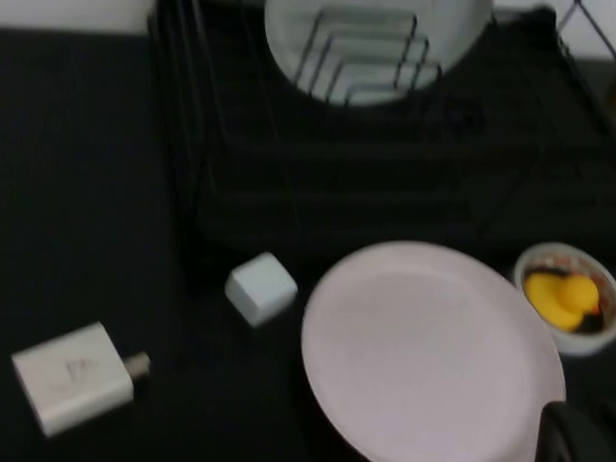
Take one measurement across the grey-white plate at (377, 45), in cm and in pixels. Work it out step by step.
Physical span: about 16.6 cm
Opposite edges: (270, 52), (467, 52)
Span in the image = 467 - 270 = 197 px
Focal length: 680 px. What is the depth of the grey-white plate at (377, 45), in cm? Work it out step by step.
Distance from the camera = focal length * physical span / span in the image = 680 * 16.6 / 197 = 57.3 cm
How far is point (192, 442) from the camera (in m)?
0.412
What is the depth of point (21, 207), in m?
0.486
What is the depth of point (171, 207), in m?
0.518
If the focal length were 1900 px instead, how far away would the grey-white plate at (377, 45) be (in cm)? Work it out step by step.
Distance from the camera = focal length * physical span / span in the image = 1900 * 16.6 / 197 = 160.1 cm
